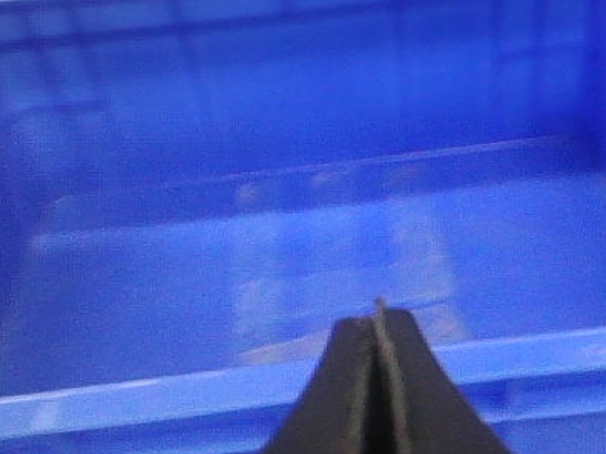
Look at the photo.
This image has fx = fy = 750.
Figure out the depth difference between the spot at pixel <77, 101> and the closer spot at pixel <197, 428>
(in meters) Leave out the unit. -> 0.278
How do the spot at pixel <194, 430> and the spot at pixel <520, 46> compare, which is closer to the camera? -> spot at pixel <194, 430>
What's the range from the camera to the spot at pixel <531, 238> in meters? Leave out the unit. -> 0.484
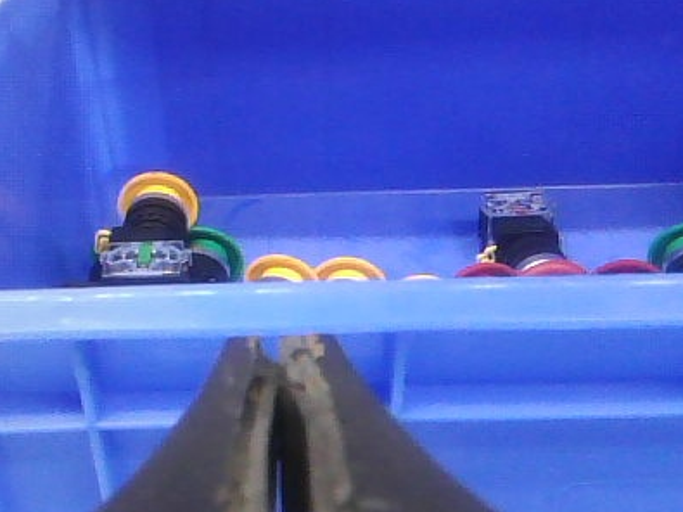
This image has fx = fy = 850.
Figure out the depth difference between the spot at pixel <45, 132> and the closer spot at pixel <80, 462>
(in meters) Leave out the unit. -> 0.187
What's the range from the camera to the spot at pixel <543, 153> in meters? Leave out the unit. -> 0.507
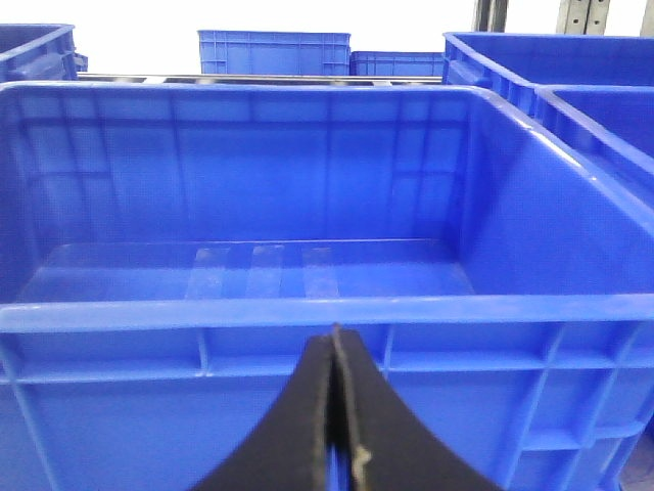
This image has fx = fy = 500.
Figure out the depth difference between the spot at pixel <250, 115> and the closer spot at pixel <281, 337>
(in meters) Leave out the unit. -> 0.264
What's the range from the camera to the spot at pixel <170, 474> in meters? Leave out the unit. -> 0.226
